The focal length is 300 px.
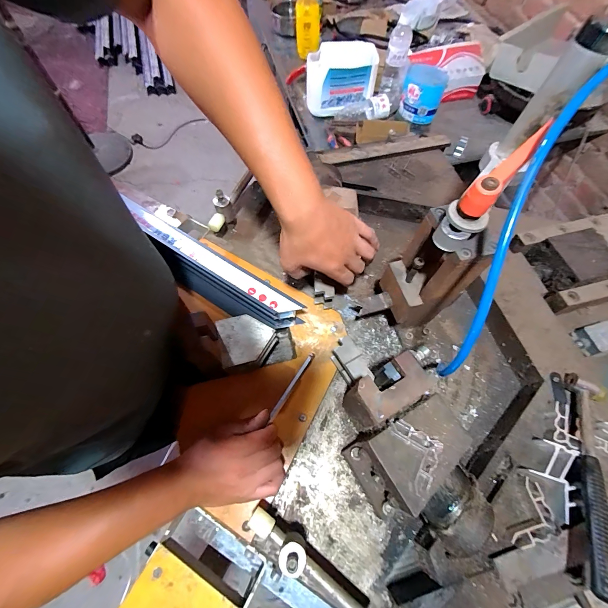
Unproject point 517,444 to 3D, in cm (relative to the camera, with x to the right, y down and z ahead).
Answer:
(27.6, 18.1, 38.5)

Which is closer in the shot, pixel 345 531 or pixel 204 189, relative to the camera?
pixel 345 531

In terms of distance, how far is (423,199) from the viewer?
568 mm

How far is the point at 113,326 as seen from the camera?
318 millimetres

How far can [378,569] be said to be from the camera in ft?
1.19

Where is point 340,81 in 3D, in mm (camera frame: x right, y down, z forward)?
(110, -680, 908)

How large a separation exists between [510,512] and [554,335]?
260 mm

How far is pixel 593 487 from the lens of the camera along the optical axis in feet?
1.09

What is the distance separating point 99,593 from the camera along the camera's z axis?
1081mm

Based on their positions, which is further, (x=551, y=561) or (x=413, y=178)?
(x=413, y=178)

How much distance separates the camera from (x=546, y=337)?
1.463 ft

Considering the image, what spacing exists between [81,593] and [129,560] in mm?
165

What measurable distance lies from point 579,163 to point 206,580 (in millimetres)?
1568

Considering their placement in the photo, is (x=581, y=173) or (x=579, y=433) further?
(x=581, y=173)

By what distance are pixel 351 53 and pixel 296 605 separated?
1260 millimetres

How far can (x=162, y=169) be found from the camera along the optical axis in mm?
2210

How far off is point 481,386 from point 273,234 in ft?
1.48

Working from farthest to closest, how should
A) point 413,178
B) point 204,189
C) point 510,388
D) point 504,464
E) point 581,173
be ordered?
point 204,189 → point 581,173 → point 413,178 → point 510,388 → point 504,464

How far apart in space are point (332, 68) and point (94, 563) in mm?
1169

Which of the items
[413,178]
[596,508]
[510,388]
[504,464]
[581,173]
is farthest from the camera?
[581,173]

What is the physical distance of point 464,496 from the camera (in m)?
0.32

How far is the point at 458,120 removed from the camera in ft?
3.29

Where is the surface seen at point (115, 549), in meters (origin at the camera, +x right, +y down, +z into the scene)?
(-0.193, 0.252, 0.305)
